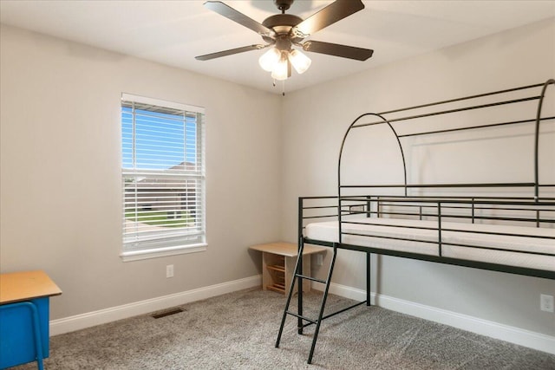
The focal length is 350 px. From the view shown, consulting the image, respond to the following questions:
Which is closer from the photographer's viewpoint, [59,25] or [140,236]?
[59,25]

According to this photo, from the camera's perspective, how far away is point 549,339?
7.80 ft

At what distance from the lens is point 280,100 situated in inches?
168

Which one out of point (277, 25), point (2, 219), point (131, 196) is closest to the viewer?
point (277, 25)

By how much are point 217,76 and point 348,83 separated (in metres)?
1.35

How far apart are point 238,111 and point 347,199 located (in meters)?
1.80

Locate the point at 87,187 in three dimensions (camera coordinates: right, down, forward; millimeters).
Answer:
(-1526, 21, 2807)

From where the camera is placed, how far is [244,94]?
3.90 metres

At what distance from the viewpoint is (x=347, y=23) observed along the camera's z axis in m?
2.47

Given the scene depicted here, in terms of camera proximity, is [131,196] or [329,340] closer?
[329,340]

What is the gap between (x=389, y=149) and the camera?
3.26m

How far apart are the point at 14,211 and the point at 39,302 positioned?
0.95 meters

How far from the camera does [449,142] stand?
288 cm

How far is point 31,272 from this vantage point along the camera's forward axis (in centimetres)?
244

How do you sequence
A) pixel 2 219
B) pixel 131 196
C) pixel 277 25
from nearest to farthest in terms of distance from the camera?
pixel 277 25 < pixel 2 219 < pixel 131 196

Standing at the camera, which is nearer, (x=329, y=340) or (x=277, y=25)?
(x=277, y=25)

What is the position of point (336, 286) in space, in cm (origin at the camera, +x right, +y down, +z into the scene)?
(62, 106, 366)

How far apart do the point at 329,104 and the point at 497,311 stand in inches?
94.6

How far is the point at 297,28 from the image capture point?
1.87 metres

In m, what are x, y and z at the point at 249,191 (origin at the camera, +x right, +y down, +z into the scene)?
(-0.32, 0.08, 3.96)

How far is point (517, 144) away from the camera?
2547mm

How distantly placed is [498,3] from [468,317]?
2250mm

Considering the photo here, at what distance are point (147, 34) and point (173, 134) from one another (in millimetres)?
997
